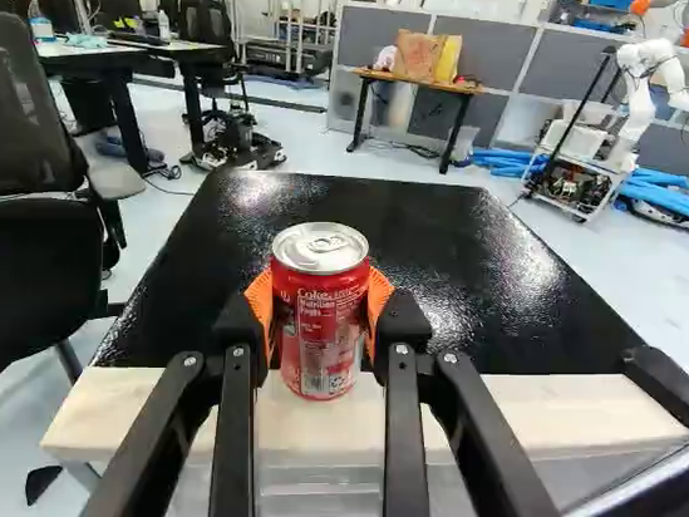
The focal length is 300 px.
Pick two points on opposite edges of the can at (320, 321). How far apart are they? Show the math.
Physical size ≈ 11.2 cm
Opposite edges: (320, 222), (320, 399)
Size in the image = 399 − 222 = 177 px
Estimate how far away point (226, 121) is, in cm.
219.8
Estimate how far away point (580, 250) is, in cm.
193.0
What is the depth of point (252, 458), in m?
0.089
